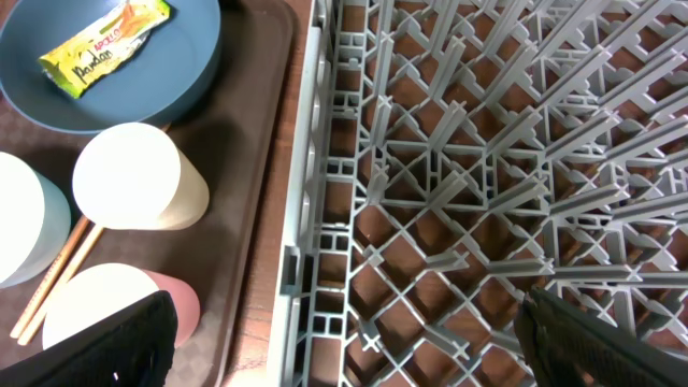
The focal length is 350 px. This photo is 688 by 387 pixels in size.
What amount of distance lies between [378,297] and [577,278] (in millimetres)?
153

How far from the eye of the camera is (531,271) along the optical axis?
24.8cm

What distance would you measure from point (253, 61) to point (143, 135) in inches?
6.03

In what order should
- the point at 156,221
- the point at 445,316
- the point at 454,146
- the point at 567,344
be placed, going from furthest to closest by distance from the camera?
the point at 454,146
the point at 445,316
the point at 156,221
the point at 567,344

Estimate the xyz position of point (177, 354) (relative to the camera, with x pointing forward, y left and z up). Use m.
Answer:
(0.289, 0.136, -0.135)

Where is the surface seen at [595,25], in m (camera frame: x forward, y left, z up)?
(0.347, -0.255, 0.167)

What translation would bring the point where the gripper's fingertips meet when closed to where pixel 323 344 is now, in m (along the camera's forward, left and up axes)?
(0.190, 0.014, -0.090)

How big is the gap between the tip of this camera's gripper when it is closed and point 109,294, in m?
0.194

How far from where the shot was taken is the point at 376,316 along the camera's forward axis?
28.8 cm

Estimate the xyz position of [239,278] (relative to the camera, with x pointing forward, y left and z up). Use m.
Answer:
(0.300, 0.088, -0.075)

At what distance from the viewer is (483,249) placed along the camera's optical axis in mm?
304

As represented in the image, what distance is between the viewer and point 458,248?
0.996ft

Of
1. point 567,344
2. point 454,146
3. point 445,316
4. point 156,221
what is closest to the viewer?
point 567,344

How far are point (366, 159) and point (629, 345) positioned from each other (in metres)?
0.267

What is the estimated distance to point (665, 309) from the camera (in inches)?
10.88

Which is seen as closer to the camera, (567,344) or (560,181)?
(567,344)

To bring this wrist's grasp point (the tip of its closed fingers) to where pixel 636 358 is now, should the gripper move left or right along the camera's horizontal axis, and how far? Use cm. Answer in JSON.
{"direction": "right", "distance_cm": 5.1}

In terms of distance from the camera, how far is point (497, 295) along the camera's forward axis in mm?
296

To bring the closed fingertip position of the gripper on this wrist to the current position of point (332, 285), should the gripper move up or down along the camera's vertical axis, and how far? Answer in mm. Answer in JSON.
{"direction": "down", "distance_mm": 43}

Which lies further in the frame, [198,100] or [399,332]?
[198,100]

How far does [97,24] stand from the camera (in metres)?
0.342

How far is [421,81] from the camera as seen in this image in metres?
0.337

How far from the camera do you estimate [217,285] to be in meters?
0.301

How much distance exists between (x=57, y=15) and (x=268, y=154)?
24.9 centimetres

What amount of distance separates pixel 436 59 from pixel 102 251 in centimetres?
36.5

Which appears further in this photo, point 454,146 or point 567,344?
point 454,146

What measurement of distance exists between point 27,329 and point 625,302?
49.2 cm
